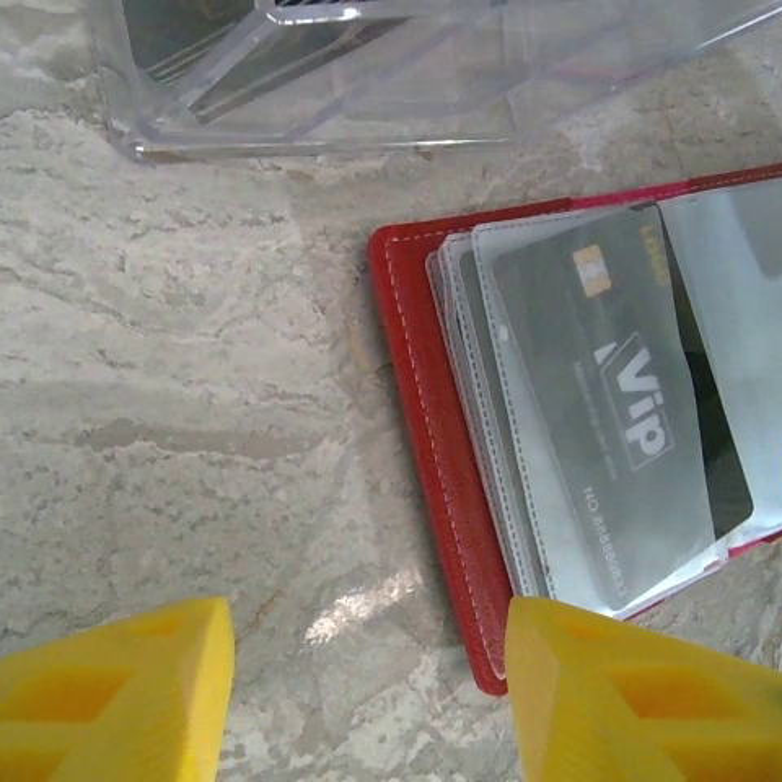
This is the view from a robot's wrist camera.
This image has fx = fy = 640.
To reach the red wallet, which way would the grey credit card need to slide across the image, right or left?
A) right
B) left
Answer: B)
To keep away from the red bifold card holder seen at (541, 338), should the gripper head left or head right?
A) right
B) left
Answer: B)
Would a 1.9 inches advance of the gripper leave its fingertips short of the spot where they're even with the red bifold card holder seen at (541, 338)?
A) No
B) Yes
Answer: B)
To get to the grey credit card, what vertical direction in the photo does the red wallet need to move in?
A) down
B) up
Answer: B)
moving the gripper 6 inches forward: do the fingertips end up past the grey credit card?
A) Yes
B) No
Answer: A)
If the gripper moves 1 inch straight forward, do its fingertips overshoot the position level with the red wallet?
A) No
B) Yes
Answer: A)
